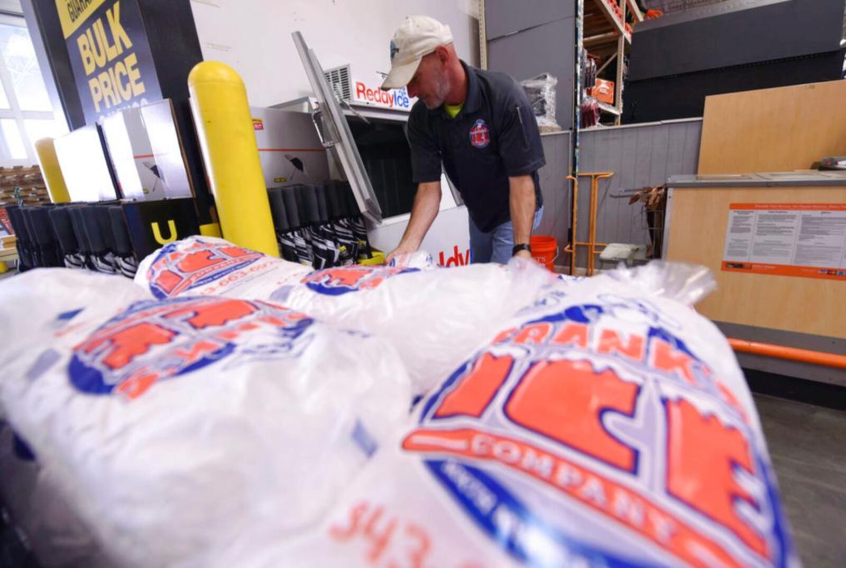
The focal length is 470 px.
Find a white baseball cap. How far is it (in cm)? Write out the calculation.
Position in the image: (414, 47)
Edges: (383, 89), (435, 19)
Span in pixels = √((435 - 383)² + (89 - 19)²) = 87 px
True span ≈ 26.7 cm
Depth = focal length · true span / span in pixels = 470 · 26.7 / 87 = 144.2 cm
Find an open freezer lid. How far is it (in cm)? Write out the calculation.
Position in the image: (338, 133)
Edges: (295, 31), (375, 221)
Span in pixels = √((375 - 295)² + (221 - 31)²) = 206 px
True span ≈ 72.7 cm
Depth = focal length · true span / span in pixels = 470 · 72.7 / 206 = 165.9 cm
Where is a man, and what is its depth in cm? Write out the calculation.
Position in the image: (468, 143)
Edges: (417, 16), (510, 257)
Span in pixels = √((510 - 417)² + (257 - 16)²) = 258 px
True span ≈ 90.5 cm
Depth = focal length · true span / span in pixels = 470 · 90.5 / 258 = 164.9 cm
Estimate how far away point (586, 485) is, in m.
0.506
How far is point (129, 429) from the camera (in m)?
0.544
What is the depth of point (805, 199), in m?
1.561
